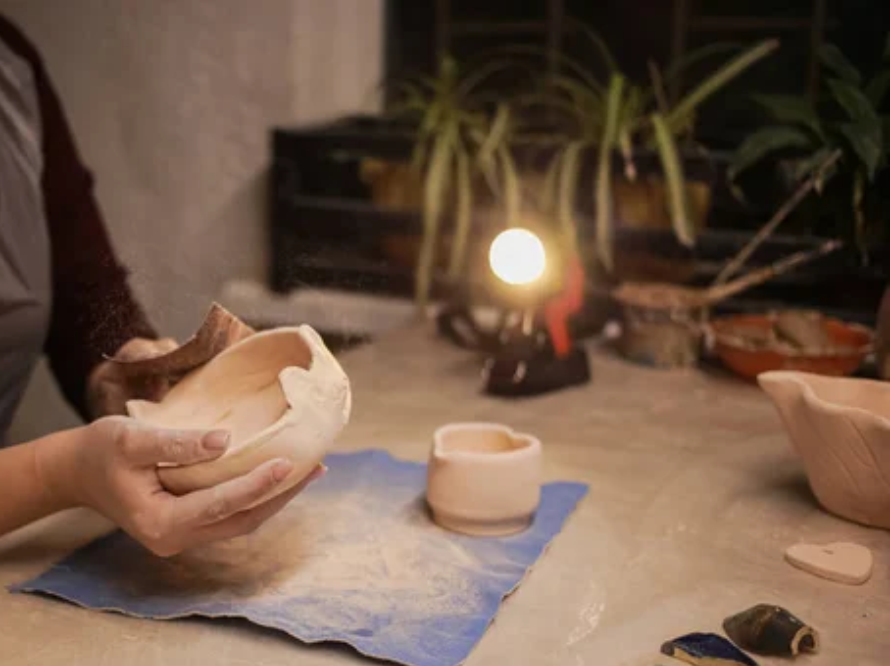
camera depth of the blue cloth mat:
46.2 inches
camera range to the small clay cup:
47.6 inches
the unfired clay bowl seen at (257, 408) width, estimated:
5.5 inches
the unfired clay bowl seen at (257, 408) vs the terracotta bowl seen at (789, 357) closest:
the unfired clay bowl
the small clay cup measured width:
3.1 inches
